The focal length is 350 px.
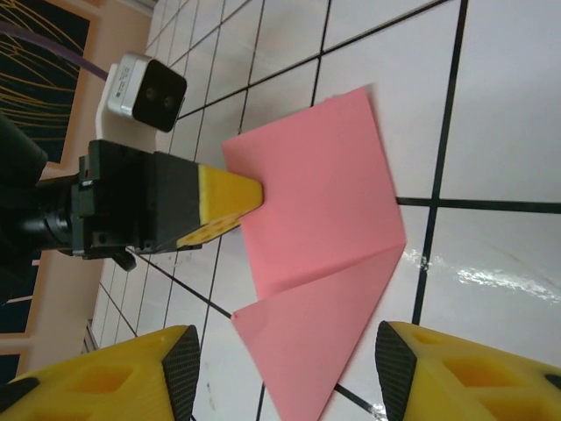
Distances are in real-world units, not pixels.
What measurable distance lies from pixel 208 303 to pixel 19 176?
174mm

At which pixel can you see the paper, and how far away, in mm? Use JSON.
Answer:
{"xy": [324, 219], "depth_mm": 197}

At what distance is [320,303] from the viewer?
191 millimetres

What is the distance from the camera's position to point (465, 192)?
0.144 meters

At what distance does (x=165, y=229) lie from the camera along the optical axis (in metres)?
0.202

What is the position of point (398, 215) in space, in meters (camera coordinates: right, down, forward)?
(0.057, 0.001, 0.168)

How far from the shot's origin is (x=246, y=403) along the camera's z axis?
242 millimetres

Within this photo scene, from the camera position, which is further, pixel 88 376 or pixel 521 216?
pixel 521 216

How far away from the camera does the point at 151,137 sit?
0.243 meters

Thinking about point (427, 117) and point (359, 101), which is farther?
point (359, 101)

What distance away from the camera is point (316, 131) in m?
0.210

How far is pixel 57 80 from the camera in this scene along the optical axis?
2.268 feet

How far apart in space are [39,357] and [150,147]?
71.1 cm

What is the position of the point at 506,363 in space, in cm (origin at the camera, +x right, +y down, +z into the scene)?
(4.3, 2.9, 6.6)

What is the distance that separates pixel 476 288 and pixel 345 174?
8.9 centimetres

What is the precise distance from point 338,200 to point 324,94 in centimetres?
7.9

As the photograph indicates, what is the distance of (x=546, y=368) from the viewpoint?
64 mm

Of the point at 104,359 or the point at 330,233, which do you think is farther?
the point at 330,233
